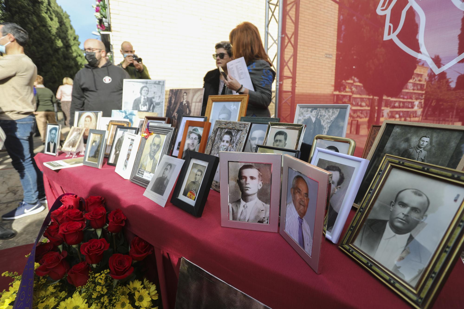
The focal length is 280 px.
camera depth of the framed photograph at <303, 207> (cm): 61.1
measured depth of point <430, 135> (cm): 63.7
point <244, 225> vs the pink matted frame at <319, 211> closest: pink matted frame at <319, 211>
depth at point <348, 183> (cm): 63.4
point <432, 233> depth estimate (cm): 47.6
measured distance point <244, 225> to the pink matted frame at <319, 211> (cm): 24.3
